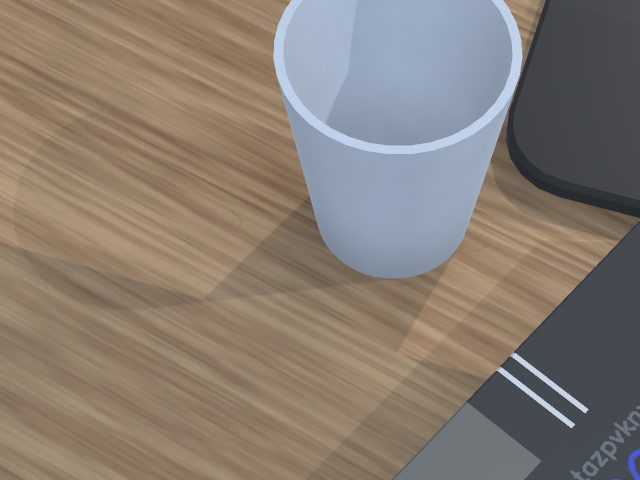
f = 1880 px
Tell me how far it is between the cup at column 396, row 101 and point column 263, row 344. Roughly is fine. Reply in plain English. Straight line: 4 inches.
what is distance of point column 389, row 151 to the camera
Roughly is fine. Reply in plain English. 22 inches, roughly.
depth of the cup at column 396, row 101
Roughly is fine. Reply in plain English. I'd estimate 25 inches.
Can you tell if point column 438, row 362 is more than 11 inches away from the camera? Yes.
